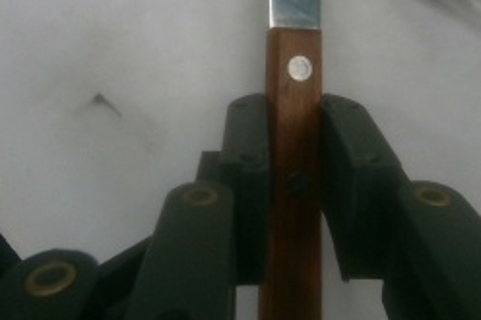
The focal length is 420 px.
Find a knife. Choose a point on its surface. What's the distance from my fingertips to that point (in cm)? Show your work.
Where the fingertips would meet: pixel (288, 123), depth ≈ 11.2 cm
Knife: pixel (291, 288), depth ≈ 8.4 cm
Ahead = object depth - fingertip depth = 8.4 - 11.2 = -2.8 cm
Right of the fingertips ≈ -0.2 cm
Down from the fingertips ≈ 3.1 cm
Total distance = √(ahead² + right² + down²) = √((-2.8)² + (-0.2)² + 3.1²) = 4.2 cm
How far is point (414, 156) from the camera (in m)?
0.12
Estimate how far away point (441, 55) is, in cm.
11.9
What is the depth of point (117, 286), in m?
0.06
